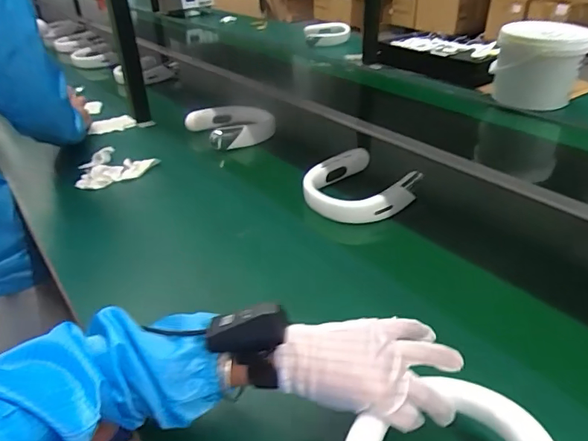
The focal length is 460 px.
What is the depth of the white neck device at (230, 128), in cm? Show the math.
Endpoints: (187, 129), (275, 118)
Physical size ≈ 23.0 cm
Size in pixels = √((275 − 187)² + (129 − 118)²) = 89 px
Depth = focal length × physical size ÷ size in pixels = 460 × 23.0 ÷ 89 = 118.9 cm
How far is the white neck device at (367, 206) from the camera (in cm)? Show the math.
Endpoints: (302, 178), (422, 178)
Physical size ≈ 22.9 cm
Size in pixels = 422 − 302 = 120 px
Depth = focal length × physical size ÷ size in pixels = 460 × 22.9 ÷ 120 = 87.8 cm
